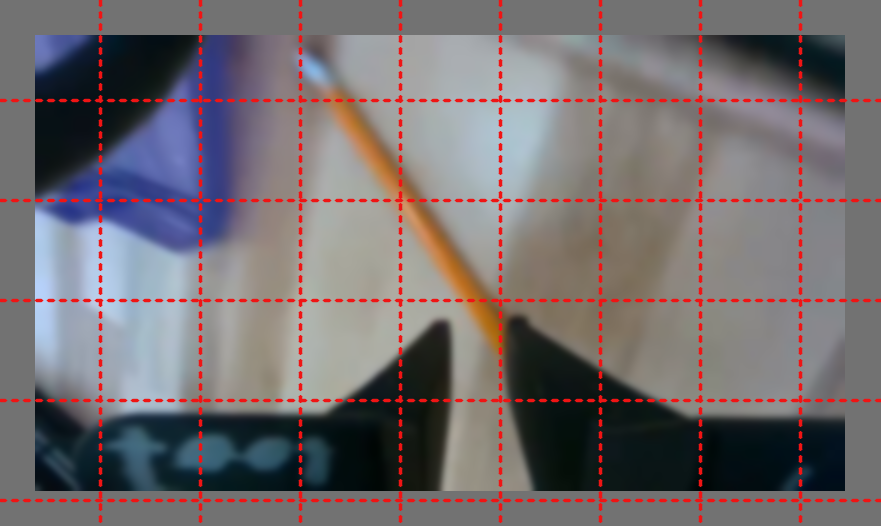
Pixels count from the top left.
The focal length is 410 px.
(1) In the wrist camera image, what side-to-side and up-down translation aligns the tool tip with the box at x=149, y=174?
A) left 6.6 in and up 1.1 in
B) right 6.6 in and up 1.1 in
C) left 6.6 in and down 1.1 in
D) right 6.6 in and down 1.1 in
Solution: A)
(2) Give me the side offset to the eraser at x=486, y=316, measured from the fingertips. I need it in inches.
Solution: Right 0.2 in
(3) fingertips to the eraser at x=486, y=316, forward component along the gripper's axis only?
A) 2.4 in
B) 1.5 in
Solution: B)
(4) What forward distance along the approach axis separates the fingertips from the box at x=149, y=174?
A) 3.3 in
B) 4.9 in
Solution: B)
